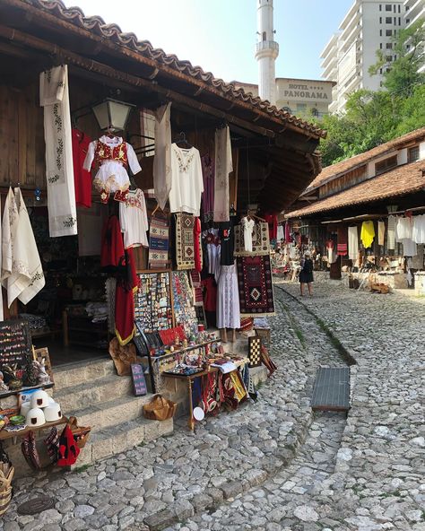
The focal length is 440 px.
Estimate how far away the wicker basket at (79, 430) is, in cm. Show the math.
Edge pixels: (71, 416), (83, 447)
True span ≈ 33.7 cm
Span in the image = sqrt((83 - 71)^2 + (447 - 416)^2) = 33 px
Distance from the camera = focal length * true span / span in the image = 440 * 33.7 / 33 = 449.3 cm
